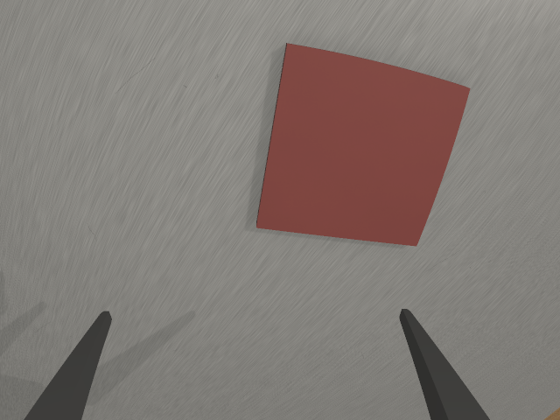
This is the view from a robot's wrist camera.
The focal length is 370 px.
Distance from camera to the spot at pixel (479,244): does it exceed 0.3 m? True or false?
false
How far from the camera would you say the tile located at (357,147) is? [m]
About 0.16 m from the camera.
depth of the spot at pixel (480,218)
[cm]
It's 19 cm away.
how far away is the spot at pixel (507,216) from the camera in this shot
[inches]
Roughly 8 in.
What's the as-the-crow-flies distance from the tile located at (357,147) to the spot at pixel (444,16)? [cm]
They're about 7 cm apart.
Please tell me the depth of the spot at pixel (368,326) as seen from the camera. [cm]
Estimated at 23 cm.
